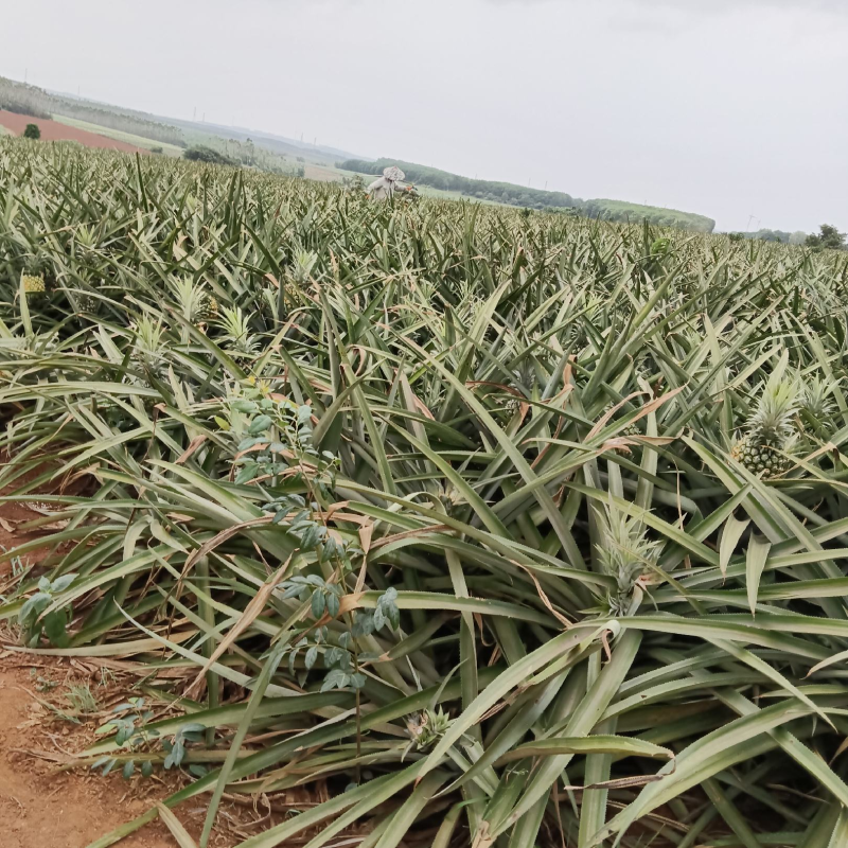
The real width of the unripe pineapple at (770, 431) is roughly 0.3 ft.
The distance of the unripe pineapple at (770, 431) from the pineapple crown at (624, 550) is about 1.7 ft.
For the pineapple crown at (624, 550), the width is 0.4 ft.
